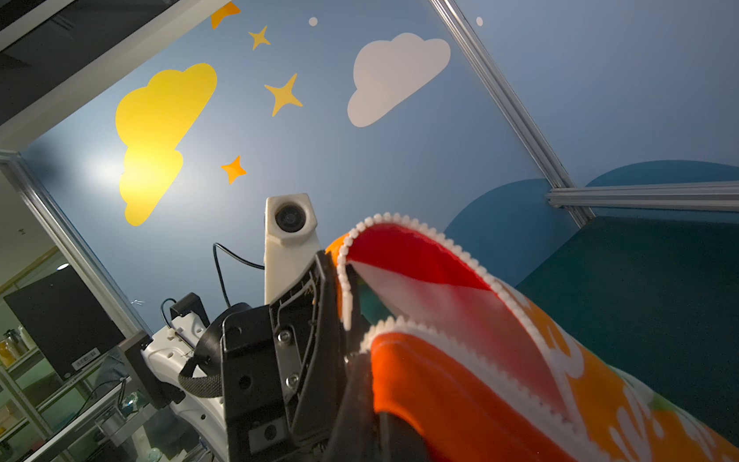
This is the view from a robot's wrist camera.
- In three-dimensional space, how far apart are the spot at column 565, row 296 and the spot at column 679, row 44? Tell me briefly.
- approx 17 inches
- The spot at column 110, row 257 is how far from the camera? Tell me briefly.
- Estimated at 28 inches.
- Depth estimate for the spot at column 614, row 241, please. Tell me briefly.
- About 25 inches from the camera.
